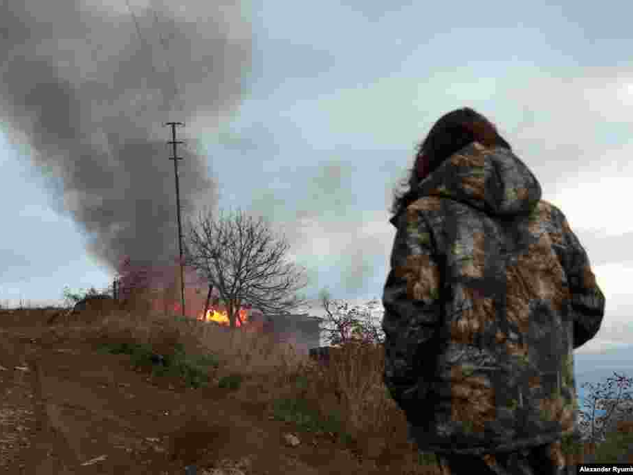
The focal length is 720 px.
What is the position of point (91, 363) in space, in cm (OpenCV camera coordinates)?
(-348, 196, 1117)

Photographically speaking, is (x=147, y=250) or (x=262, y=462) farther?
(x=147, y=250)

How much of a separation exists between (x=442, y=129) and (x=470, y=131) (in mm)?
147

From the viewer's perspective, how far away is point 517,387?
3.44 meters

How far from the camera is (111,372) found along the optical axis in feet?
35.7

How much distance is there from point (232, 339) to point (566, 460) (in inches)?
437

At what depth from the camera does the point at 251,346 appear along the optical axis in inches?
565

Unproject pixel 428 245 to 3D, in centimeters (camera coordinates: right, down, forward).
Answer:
(55, 4, 356)

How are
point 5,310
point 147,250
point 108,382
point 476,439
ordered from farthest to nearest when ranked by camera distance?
point 147,250
point 5,310
point 108,382
point 476,439

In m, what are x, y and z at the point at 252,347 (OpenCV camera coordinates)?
(-1.25, 2.17, 14.24)

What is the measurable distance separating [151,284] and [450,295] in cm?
2364

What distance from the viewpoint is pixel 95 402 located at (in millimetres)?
9409

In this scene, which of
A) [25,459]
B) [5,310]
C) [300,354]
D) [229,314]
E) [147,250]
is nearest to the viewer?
[25,459]

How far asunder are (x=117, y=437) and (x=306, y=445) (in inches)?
97.5

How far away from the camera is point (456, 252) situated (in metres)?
3.51

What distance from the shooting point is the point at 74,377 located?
10347 mm

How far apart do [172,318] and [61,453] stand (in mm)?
6727

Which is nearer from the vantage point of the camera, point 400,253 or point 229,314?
point 400,253

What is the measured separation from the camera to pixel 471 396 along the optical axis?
341 cm

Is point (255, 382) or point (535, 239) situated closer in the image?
point (535, 239)

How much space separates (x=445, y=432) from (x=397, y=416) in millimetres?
6575

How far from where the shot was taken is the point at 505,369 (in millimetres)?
3434

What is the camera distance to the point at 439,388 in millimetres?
3469
